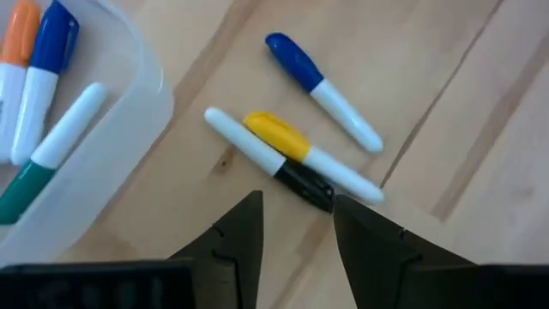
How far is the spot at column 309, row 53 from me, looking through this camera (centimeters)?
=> 16.1 centimeters.
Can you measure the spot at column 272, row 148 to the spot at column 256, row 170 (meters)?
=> It's about 0.015 meters.
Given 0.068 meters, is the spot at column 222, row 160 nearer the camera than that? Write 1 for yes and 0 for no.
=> 0
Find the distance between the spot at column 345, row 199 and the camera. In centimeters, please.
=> It's 10.0 centimeters away.
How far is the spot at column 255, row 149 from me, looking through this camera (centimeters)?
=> 14.9 centimeters from the camera.
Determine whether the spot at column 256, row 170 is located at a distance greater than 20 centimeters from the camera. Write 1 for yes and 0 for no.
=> 0
